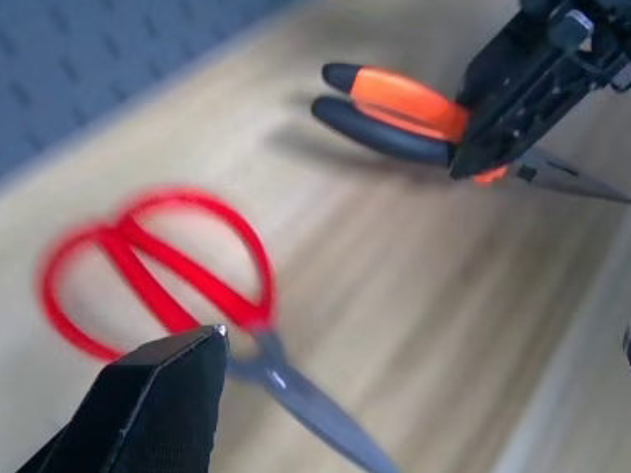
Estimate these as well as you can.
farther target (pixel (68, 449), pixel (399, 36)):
Pixel (399, 36)
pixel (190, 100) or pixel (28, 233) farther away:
Pixel (190, 100)
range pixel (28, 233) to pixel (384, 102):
163 mm
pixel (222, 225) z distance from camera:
285 mm
